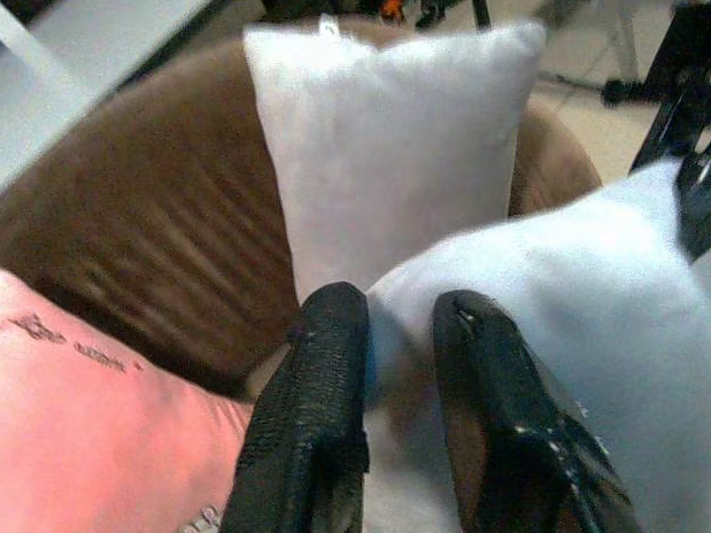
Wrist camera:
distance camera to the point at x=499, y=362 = 7 cm
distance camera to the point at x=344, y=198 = 41 cm
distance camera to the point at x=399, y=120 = 36 cm
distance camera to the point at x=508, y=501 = 6 cm
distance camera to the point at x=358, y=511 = 7 cm
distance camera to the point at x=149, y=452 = 49 cm
